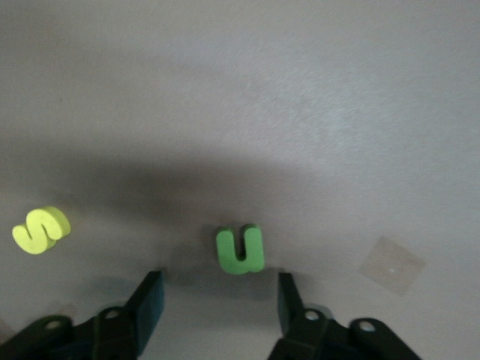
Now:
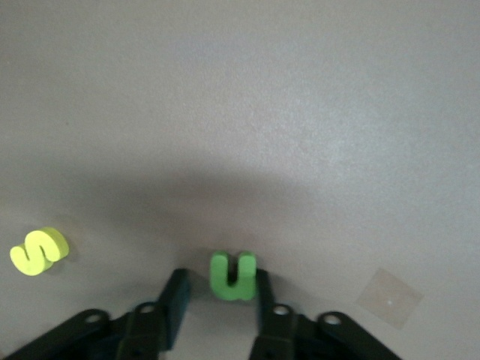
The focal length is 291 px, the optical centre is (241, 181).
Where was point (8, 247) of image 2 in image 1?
[10, 226]
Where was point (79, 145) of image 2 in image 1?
[75, 121]
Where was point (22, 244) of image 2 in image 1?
[23, 223]
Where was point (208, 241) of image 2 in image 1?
[210, 214]
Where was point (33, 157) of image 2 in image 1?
[29, 136]
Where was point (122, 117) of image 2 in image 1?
[118, 91]
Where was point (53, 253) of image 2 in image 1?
[55, 232]
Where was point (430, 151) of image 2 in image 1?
[431, 118]
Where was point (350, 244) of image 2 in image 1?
[352, 213]
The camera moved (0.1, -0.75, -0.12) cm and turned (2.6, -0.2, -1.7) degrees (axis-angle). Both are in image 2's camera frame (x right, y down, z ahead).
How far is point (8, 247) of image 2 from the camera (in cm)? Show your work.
Same point in image 1: (10, 226)
Lens distortion: small
With the camera's turn undone = (10, 226) rotated by (-2.6, 0.2, 1.7) degrees = (8, 233)
Shift in y = 233 - 247 = -14 px
Pixels from centre = 233 - 181 = 52 px
Depth = (focal length * move down - pixels from centre * move ahead) / shift = (291 * (-0.75) - 52 * (-0.12)) / (-14) = (-218.25 - (-6.24)) / (-14) = -212.01 / (-14) = 15.1 cm
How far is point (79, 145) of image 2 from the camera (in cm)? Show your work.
Same point in image 1: (75, 121)
Lens distortion: small
With the camera's turn undone = (75, 121) rotated by (-2.6, 0.2, 1.7) degrees = (79, 130)
Shift in y = 130 - 145 = -15 px
Pixels from centre = 130 - 181 = -51 px
Depth = (focal length * move down - pixels from centre * move ahead) / shift = (291 * (-0.75) - (-51) * (-0.12)) / (-15) = (-218.25 - 6.12) / (-15) = -224.37 / (-15) = 15.0 cm
